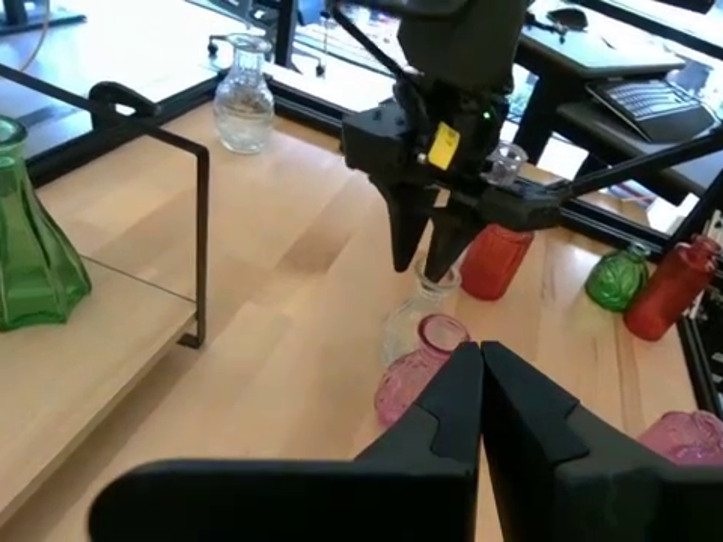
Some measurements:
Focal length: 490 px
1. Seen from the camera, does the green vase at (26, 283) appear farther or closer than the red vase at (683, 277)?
Closer
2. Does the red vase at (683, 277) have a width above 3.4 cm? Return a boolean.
True
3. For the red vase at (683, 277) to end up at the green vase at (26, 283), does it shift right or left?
Left
